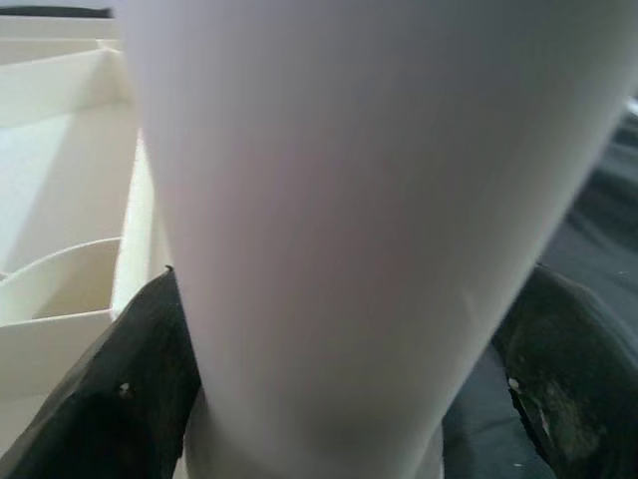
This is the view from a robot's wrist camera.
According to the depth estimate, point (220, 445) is 6.7 cm from the camera.
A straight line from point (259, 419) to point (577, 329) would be 5.1 cm long.
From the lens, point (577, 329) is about 6.3 cm away.
